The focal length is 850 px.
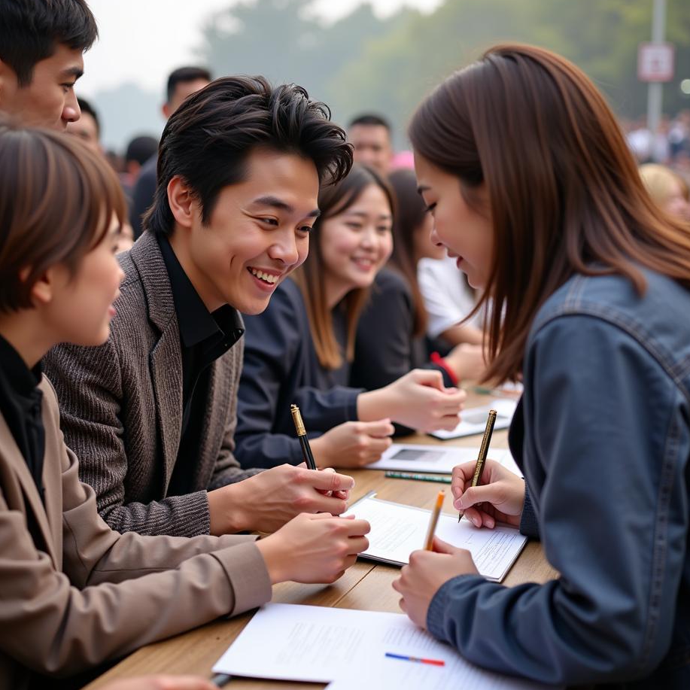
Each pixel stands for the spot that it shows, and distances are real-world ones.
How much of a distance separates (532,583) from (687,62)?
30707 millimetres

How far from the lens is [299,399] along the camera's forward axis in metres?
2.65

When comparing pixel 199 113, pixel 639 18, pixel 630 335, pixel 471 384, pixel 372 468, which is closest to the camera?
pixel 630 335

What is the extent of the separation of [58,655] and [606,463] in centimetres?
80

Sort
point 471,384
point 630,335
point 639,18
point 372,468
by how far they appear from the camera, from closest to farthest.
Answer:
point 630,335
point 372,468
point 471,384
point 639,18

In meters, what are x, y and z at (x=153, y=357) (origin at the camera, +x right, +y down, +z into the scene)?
(-0.40, 0.03, 1.80)

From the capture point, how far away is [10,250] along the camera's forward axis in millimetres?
1168

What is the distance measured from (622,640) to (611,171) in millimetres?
664

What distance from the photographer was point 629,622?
1.06 metres

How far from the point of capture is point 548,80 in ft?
4.13

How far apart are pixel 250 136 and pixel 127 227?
5.63 feet

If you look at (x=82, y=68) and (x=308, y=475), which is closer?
(x=308, y=475)

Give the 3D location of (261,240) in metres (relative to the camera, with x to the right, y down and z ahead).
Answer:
(-0.19, -0.23, 1.89)

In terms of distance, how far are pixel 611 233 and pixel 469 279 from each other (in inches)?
14.2

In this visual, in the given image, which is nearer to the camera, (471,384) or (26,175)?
(26,175)

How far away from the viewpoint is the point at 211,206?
6.18 ft

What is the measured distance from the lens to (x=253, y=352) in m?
2.57

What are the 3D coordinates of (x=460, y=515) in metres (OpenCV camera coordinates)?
(0.24, 0.36, 1.79)

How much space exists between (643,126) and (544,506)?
18407 millimetres

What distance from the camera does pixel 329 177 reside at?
6.94 ft

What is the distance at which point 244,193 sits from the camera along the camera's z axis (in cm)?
187

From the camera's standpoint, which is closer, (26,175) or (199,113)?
(26,175)

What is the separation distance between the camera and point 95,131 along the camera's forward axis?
17.2 feet
